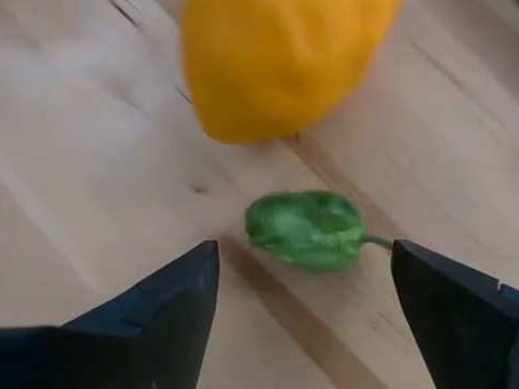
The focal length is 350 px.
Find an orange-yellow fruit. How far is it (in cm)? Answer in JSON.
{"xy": [273, 59], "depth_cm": 8.3}
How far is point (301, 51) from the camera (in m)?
0.08
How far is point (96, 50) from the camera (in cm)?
13.3
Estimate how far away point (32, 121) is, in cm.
13.2
